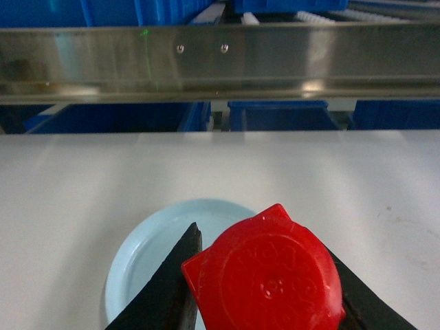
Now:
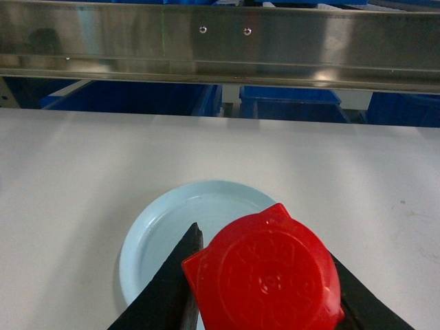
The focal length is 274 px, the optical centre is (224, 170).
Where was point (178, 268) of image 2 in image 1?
on the gripper
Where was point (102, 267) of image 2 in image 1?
[89, 297]
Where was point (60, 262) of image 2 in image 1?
[45, 295]
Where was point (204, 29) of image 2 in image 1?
[181, 48]
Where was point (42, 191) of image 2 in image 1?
[27, 220]
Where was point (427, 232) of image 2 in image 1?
[414, 237]
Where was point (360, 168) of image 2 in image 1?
[346, 176]
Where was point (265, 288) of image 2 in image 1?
on the gripper
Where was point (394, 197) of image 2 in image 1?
[380, 204]
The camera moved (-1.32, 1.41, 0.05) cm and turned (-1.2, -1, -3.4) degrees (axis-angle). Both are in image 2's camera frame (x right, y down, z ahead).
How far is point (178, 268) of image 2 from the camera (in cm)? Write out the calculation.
In image 1: it moves with the camera, so can't triangulate
Depth by eye ~ 6.9 cm
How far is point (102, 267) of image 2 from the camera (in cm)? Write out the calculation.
In image 1: (89, 297)
Lens distortion: small
With the camera's turn undone = (89, 297) rotated by (1.2, 1, 3.4) degrees = (89, 281)
Disparity in y = 281 - 267 = 14 px
Pixels from centre = 281 - 170 = 111 px
Depth = (focal length * move down - pixels from centre * move ahead) / disparity = (274 * 1.41 - 111 * 0.05) / 14 = (386.34 - 5.55) / 14 = 380.79 / 14 = 27.2 cm
